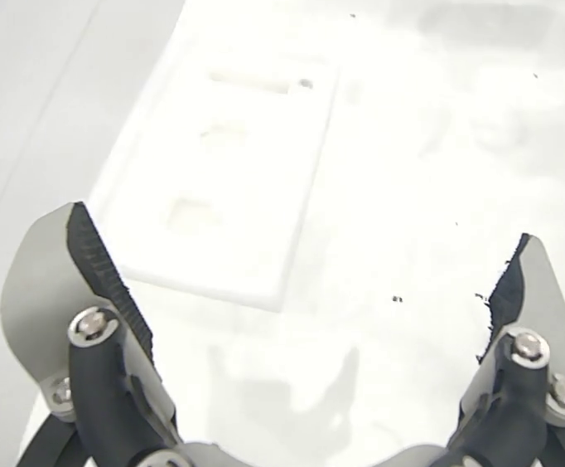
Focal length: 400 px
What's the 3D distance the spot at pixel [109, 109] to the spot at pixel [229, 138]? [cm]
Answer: About 99.2 centimeters, straight-line.
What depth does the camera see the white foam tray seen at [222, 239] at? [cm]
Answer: I'd say 36.3 centimeters.
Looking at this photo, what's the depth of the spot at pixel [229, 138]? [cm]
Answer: Roughly 41.4 centimeters.
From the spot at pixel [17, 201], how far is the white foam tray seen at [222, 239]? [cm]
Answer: I'd say 102.8 centimeters.
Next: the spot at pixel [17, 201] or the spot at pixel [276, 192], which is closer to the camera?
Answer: The spot at pixel [276, 192] is closer to the camera.
